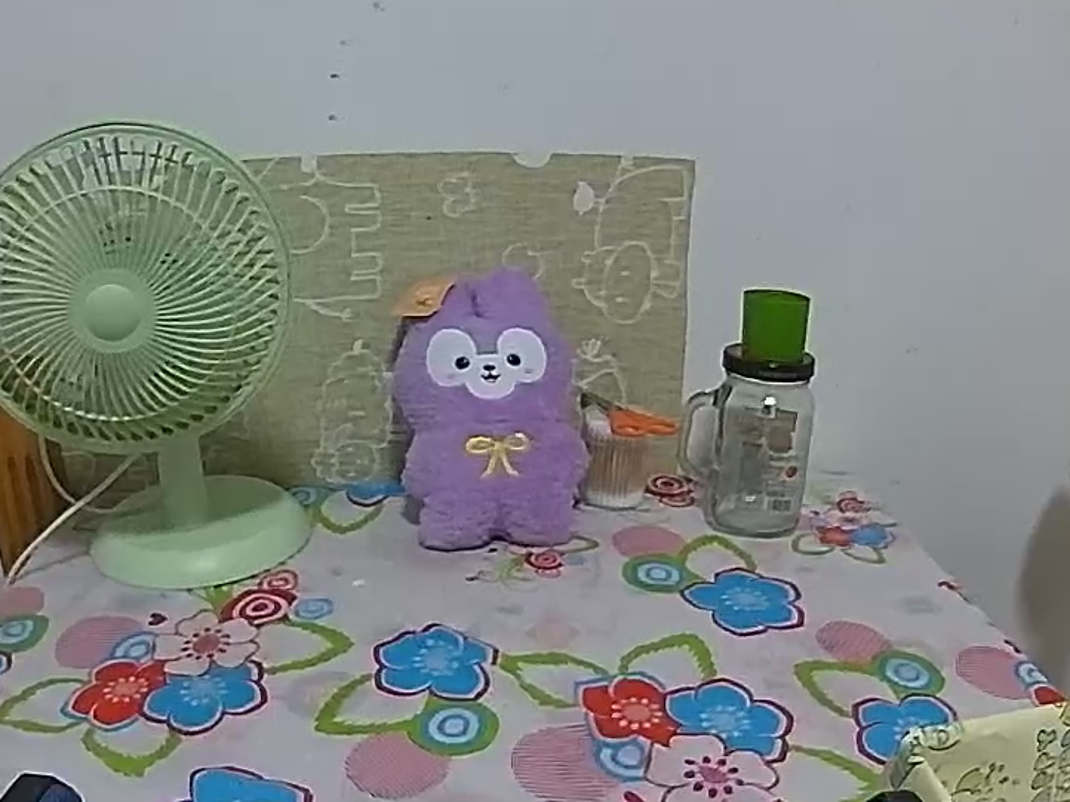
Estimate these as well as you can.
**Question:** A person facing the same way as the camera: which side of the purple plush is the green fan on for them, left or right?
**Answer:** left

**Question:** Was the camera aimed too far right to have the green fan centred?
**Answer:** yes

